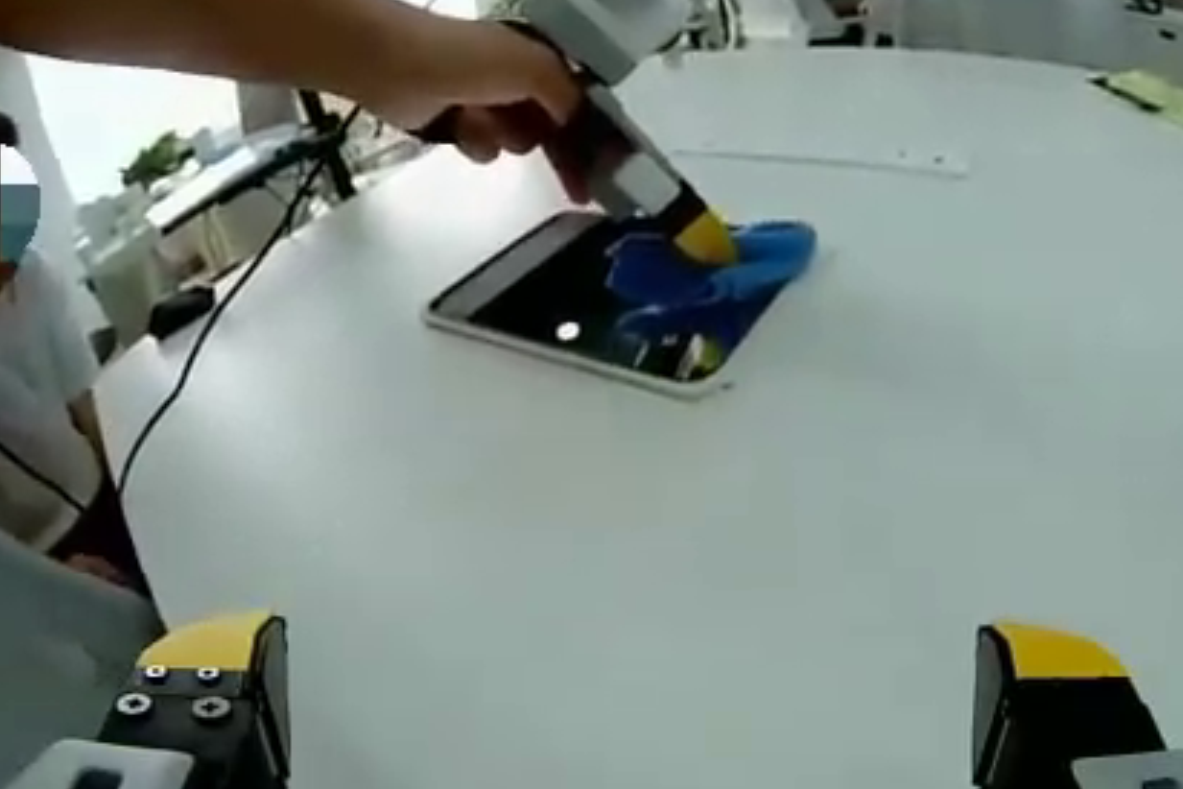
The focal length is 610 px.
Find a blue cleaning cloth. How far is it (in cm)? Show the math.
Location: (672, 292)
Endpoints: (618, 296), (790, 281)
Size in pixels = sqrt((790 - 618)^2 + (296 - 281)^2) = 173 px
Actual size ≈ 9.8 cm
Distance from the camera = focal length * actual size / size in pixels = 610 * 9.8 / 173 = 34.6 cm
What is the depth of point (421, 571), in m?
0.231
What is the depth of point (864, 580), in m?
0.180
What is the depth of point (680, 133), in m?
0.643
